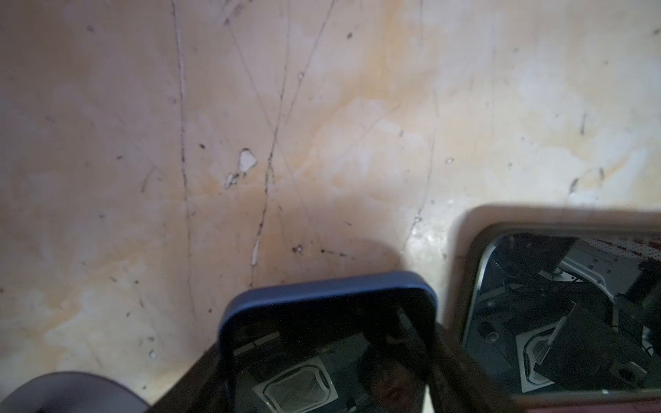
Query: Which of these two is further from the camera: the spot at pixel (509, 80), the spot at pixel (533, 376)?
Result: spot at pixel (533, 376)
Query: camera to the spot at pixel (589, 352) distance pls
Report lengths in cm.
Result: 9.9
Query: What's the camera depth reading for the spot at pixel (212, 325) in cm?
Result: 9.6
